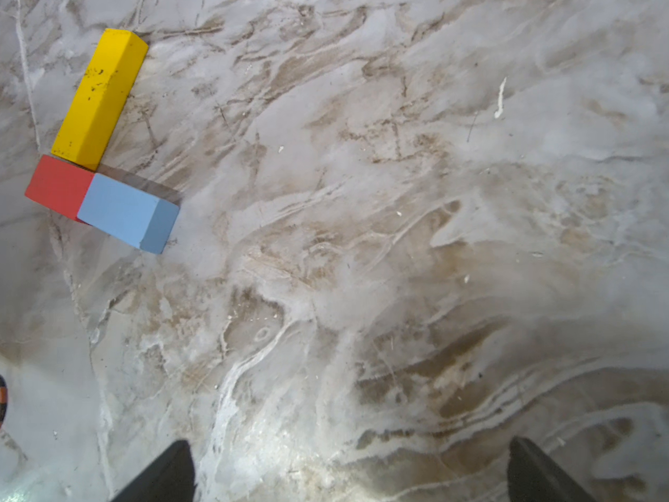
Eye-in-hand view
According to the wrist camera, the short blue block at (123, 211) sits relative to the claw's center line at 20 millimetres up.
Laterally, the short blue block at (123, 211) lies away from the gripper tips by 131 millimetres to the left.
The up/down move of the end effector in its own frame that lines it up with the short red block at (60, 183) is 26 millimetres up.
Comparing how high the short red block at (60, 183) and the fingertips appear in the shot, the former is higher.
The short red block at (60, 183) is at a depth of 225 millimetres.
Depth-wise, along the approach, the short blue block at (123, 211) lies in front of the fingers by 126 millimetres.
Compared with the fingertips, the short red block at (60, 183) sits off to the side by 188 millimetres to the left.
